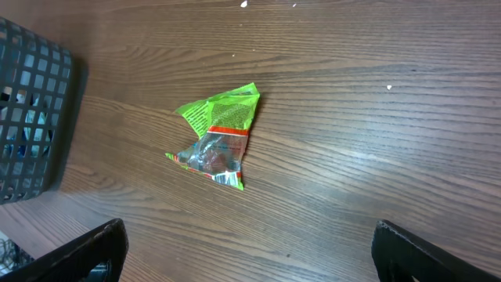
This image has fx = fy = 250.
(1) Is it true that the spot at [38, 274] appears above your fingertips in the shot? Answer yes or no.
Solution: No.
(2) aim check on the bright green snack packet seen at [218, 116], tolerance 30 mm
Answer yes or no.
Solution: No.
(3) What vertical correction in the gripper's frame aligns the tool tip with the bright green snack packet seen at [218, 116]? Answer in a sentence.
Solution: In gripper coordinates, the vertical correction needed to align with the bright green snack packet seen at [218, 116] is 5.2 cm down.
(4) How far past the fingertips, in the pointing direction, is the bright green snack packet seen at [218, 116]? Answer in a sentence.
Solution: Ignoring sideways offset, the bright green snack packet seen at [218, 116] is ahead of the fingertips along the tool axis by 28.1 cm.
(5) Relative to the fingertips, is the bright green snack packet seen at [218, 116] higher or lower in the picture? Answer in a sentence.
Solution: The bright green snack packet seen at [218, 116] is higher in the picture.
